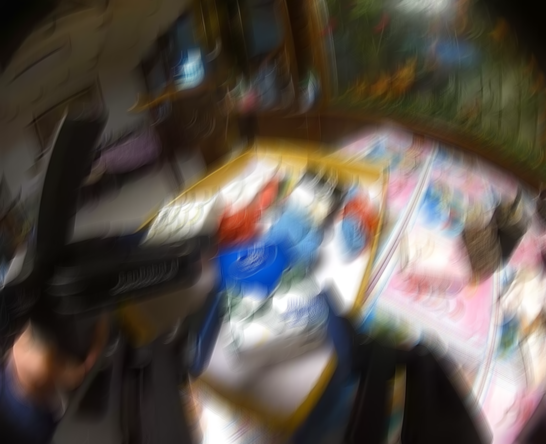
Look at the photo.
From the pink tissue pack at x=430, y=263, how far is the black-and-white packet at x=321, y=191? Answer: roughly 13.9 cm
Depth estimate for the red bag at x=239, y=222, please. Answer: roughly 20.9 cm
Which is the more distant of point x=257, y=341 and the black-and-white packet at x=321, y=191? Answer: the black-and-white packet at x=321, y=191
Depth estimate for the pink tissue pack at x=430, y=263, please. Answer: roughly 15.0 cm
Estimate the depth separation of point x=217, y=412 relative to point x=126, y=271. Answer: roughly 2.5 cm
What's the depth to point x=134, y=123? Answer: roughly 331.4 cm
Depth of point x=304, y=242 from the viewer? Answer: roughly 17.0 cm
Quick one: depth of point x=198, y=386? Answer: roughly 9.0 cm
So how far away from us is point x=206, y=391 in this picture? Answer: roughly 8.8 cm
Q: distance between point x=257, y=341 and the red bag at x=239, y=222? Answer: roughly 13.8 cm
